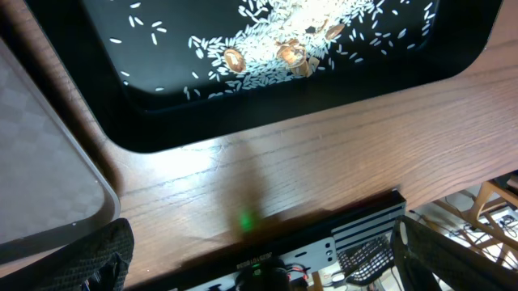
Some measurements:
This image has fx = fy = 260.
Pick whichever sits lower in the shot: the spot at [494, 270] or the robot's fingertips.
the spot at [494, 270]
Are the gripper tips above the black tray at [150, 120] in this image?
no
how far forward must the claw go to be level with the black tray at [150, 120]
12 centimetres
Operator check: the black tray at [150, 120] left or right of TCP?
left
